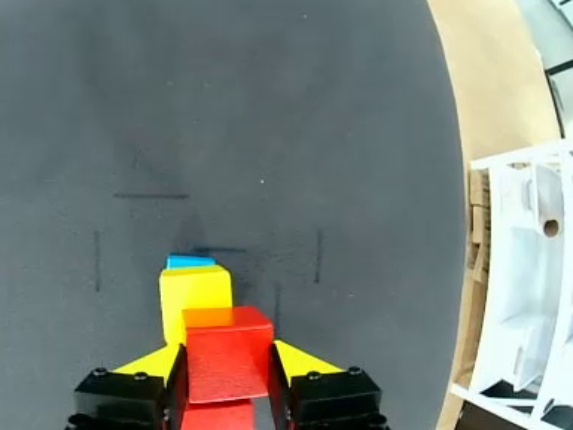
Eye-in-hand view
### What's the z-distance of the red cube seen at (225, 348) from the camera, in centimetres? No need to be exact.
10 centimetres

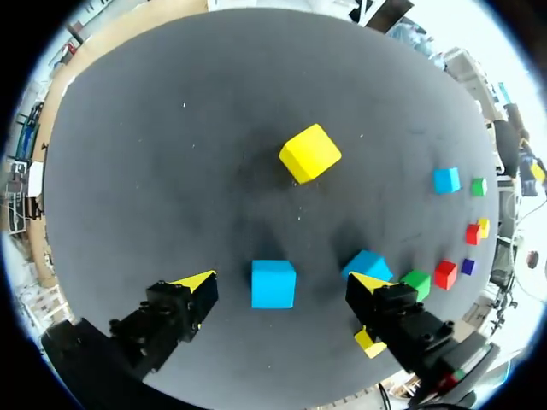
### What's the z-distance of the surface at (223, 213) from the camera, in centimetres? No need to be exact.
13 centimetres

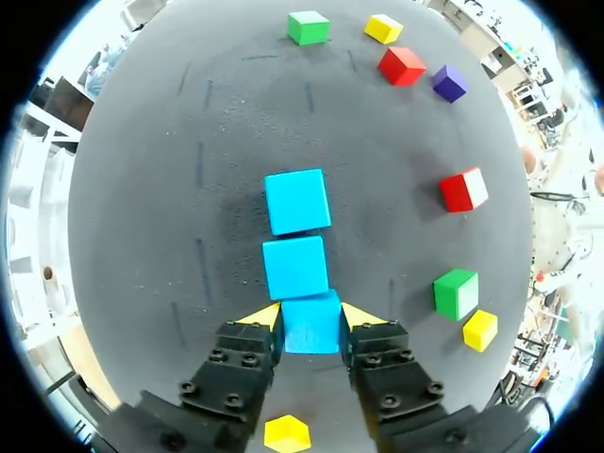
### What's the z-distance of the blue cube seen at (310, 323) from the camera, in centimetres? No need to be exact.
9 centimetres

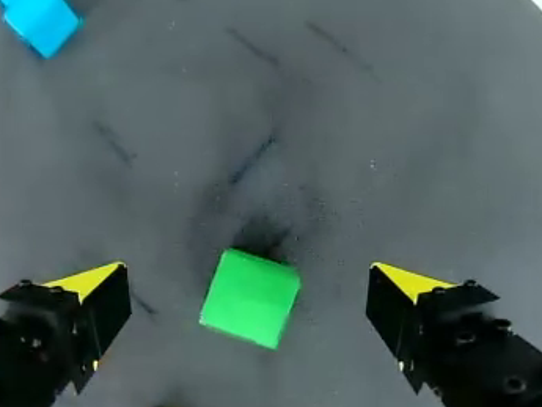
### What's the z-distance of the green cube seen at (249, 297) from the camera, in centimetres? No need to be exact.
11 centimetres

